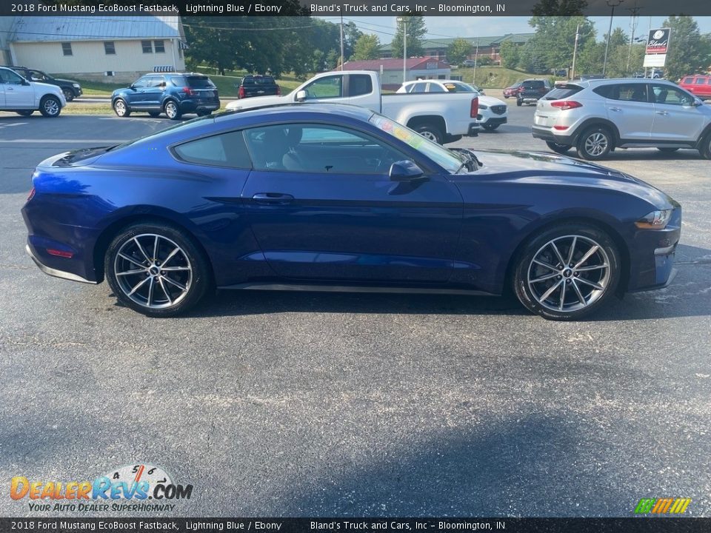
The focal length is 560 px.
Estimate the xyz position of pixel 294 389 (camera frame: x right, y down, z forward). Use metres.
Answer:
(-0.36, 0.72, 3.27)

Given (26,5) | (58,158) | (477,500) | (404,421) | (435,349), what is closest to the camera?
(477,500)

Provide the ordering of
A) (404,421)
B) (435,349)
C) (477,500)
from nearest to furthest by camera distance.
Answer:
(477,500)
(404,421)
(435,349)

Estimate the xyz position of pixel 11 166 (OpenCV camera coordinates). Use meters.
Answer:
(-6.41, -1.86, 10.45)

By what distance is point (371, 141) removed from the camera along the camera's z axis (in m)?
4.09

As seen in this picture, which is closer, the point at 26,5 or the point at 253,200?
the point at 253,200

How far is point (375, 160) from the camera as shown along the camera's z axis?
4086 mm

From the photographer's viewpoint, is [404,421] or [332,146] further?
[332,146]

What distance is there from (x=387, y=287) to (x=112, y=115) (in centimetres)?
2173

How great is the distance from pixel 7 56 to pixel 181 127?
48998mm

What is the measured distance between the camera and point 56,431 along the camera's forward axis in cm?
290

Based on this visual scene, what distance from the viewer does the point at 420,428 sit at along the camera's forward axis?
9.48 feet

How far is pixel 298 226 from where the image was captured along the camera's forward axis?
3.98 metres

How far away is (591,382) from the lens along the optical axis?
130 inches

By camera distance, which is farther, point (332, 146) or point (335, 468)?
point (332, 146)

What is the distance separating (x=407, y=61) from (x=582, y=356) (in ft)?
219

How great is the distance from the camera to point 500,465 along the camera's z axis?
2627 mm

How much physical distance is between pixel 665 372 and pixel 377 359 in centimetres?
175

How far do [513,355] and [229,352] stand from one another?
185cm

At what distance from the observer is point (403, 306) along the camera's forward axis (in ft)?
14.4

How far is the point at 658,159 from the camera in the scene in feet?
39.4

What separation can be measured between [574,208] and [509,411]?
161 cm

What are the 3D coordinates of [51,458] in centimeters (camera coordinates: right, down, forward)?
(-146, 93, 270)
